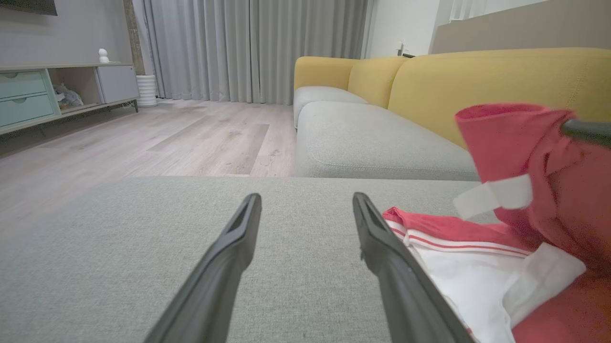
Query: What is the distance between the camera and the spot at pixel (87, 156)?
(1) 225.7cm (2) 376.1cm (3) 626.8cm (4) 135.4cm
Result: 4
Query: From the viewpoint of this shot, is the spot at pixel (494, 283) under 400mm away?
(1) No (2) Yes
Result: 2
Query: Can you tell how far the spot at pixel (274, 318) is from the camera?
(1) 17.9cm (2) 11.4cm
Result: 1
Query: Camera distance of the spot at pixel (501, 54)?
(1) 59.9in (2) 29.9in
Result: 2
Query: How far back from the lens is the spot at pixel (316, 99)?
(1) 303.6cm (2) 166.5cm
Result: 2
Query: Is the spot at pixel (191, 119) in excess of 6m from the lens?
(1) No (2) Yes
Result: 1
